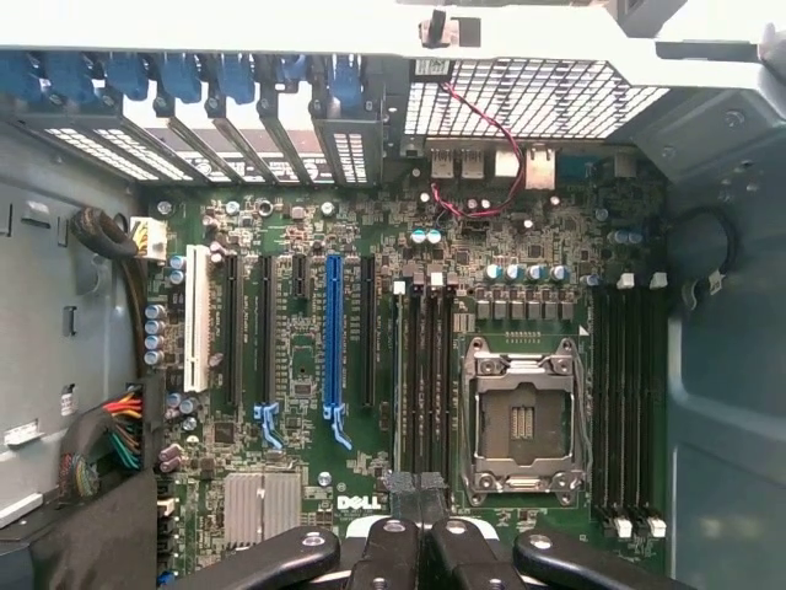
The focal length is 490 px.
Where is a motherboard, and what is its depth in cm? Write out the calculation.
Location: (348, 338)
Endpoints: (155, 368), (663, 365)
Apparent size = √((663 - 155)² + (368 - 365)²) = 508 px
Real size ≈ 31.8 cm
Depth = focal length × real size / apparent size = 490 × 31.8 / 508 = 30.7 cm
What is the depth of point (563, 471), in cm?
29.6
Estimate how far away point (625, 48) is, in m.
0.159
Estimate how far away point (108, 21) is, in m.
0.147
